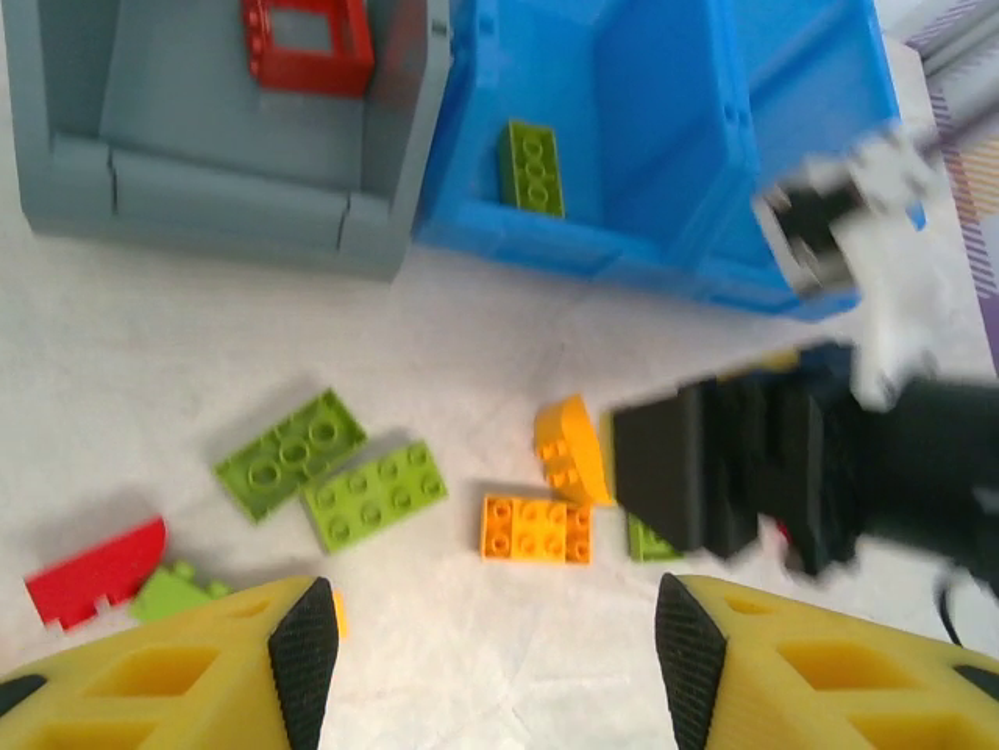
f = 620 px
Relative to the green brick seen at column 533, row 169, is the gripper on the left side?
Yes
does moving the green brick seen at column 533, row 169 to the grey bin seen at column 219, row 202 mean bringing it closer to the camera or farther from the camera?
Closer
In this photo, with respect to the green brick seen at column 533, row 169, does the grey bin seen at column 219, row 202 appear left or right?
Left
